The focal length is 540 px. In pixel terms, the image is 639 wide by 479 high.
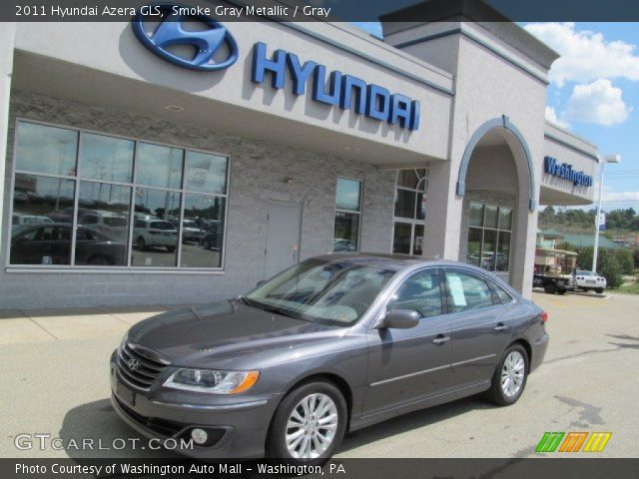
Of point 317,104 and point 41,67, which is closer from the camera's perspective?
point 41,67

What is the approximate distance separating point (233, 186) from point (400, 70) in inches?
168

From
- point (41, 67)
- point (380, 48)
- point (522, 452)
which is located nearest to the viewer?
point (522, 452)

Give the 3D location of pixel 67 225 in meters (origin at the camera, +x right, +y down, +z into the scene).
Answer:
(-4.34, -0.25, 9.38)

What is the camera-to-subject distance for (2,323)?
777 cm

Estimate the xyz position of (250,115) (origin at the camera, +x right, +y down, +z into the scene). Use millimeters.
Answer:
(-1194, -2138, 9367)

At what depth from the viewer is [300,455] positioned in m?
3.87

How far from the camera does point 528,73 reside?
14.9 metres

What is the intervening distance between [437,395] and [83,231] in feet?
23.4

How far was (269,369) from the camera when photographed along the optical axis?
3.71 meters

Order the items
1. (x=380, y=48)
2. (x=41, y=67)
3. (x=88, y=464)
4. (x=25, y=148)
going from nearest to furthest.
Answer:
(x=88, y=464) < (x=41, y=67) < (x=25, y=148) < (x=380, y=48)

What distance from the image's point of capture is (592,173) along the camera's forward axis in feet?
66.7

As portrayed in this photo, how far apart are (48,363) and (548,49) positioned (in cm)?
1468

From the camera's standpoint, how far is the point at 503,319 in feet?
18.9

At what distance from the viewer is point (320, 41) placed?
970cm

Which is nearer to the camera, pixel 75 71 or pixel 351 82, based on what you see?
pixel 75 71

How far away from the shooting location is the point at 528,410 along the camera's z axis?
228 inches

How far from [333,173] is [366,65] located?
3.53 m

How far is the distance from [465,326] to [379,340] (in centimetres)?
124

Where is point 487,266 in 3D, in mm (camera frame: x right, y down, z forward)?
(6367, 1039, 20609)

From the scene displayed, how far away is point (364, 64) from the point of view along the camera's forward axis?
10562 mm

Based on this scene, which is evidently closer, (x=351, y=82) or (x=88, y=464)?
(x=88, y=464)

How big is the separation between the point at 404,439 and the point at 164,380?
2.20 meters
